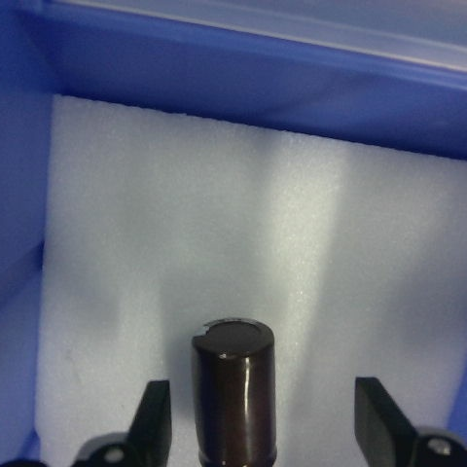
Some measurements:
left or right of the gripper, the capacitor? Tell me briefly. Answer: The answer is left.
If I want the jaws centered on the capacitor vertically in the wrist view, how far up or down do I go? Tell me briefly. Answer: I'd say 0.015 meters up.
